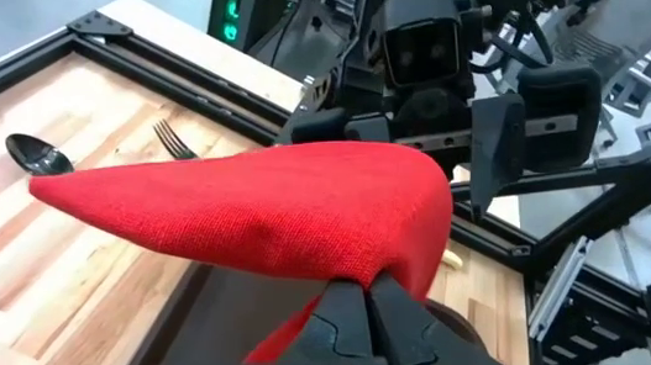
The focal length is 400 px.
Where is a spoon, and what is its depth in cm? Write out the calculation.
Location: (37, 155)
Edges: (30, 173), (46, 142)
Apparent span = √((46 - 30)² + (173 - 142)²) = 35 px
Physical span ≈ 3.7 cm
Depth = focal length × physical span / apparent span = 400 × 3.7 / 35 = 42.3 cm
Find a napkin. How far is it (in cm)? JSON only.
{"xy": [323, 211], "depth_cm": 11.1}
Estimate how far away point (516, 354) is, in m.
0.516
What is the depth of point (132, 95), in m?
0.522
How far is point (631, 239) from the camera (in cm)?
252.3
